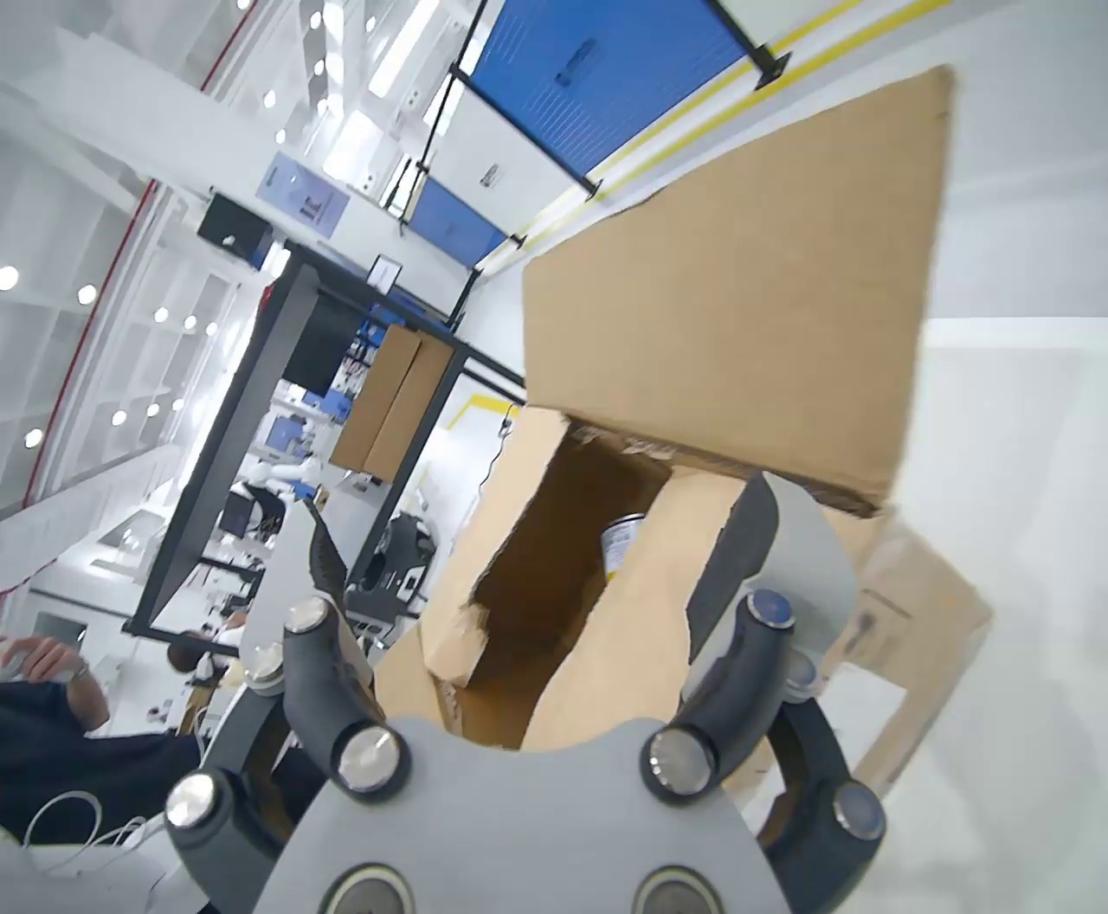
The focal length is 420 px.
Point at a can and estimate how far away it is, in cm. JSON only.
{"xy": [613, 534], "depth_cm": 33.1}
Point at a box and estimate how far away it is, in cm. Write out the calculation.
Pixel: (405, 372)
Edges: (359, 471), (424, 334)
Span in pixels = √((424 − 359)² + (471 − 334)²) = 152 px
Real span ≈ 28.4 cm
Distance = focal length × real span ÷ span in pixels = 420 × 28.4 ÷ 152 = 78.5 cm
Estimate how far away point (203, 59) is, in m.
3.33
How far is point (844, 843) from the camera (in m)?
0.06
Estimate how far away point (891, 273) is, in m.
0.12
